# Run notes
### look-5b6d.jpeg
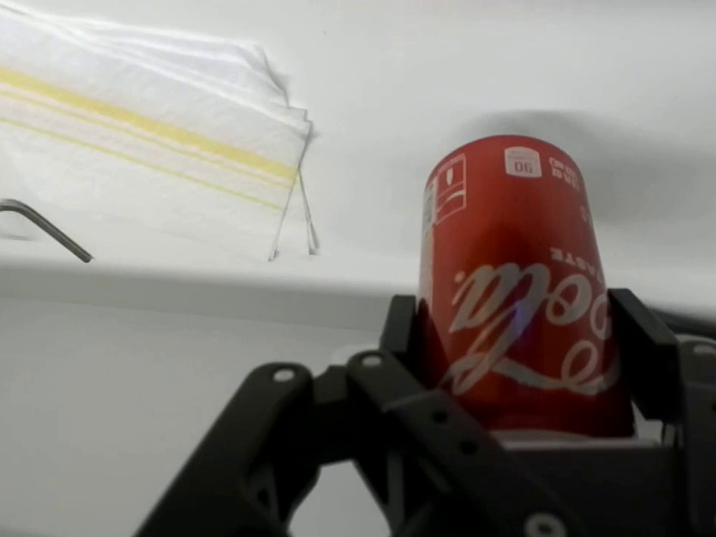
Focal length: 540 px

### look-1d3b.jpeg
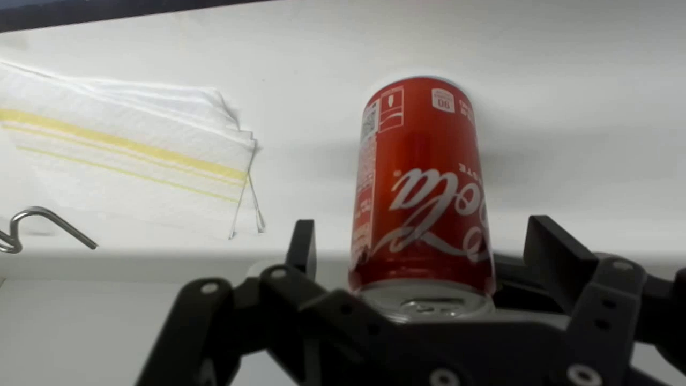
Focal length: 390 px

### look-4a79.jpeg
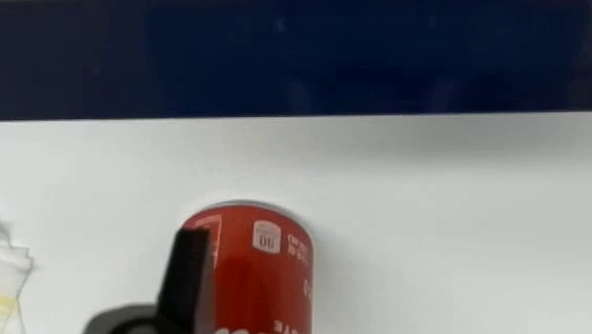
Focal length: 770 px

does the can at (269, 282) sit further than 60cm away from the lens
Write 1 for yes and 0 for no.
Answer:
0
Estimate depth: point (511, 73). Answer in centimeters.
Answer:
27.6cm.
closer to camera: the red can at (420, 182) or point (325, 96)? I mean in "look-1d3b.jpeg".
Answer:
The red can at (420, 182).
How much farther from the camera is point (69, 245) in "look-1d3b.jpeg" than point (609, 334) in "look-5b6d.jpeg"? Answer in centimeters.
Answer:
26.3cm.
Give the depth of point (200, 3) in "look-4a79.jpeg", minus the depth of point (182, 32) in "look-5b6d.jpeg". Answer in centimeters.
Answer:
11.1cm.
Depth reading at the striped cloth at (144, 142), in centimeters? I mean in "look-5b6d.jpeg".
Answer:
27.0cm.
